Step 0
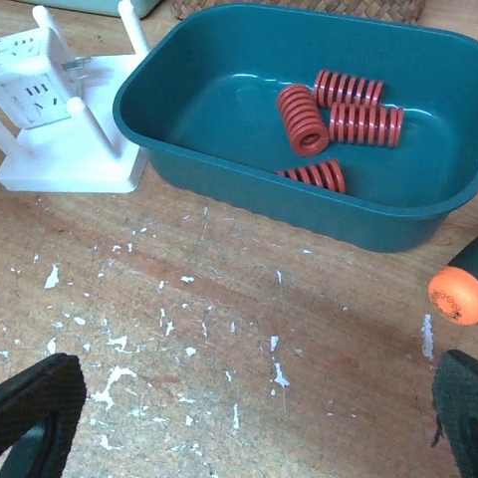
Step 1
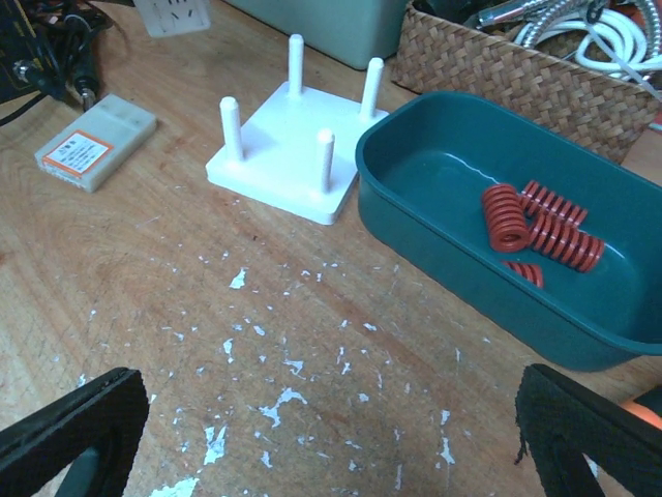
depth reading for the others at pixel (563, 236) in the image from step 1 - 12 inches
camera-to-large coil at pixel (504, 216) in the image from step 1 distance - 13 inches
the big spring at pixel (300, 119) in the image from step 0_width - 1 inch
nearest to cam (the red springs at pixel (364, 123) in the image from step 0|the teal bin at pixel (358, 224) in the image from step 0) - the teal bin
